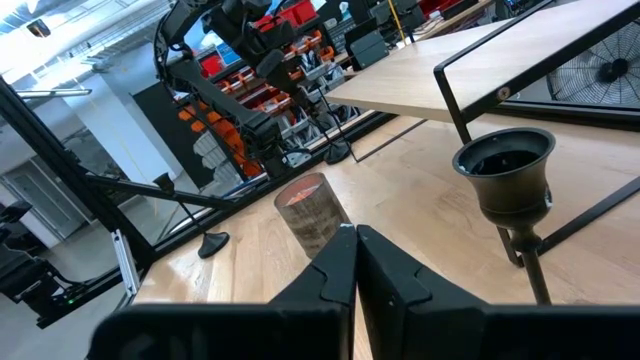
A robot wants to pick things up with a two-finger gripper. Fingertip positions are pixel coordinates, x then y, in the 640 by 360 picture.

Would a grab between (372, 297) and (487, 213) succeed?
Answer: No

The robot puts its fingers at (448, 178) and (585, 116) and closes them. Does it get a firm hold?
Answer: No

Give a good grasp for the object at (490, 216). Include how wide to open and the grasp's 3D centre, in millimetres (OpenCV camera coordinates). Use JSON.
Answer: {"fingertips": [[448, 226], [608, 193]], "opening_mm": 56, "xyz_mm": [78, 12, 126]}

